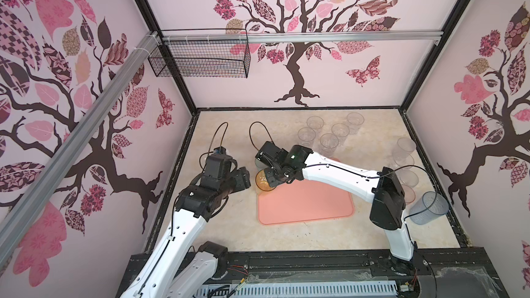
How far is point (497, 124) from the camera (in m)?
0.725
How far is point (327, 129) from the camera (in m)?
1.137
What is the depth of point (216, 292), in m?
0.735
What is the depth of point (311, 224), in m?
0.850
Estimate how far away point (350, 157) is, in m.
1.054
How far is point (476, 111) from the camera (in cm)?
80.5
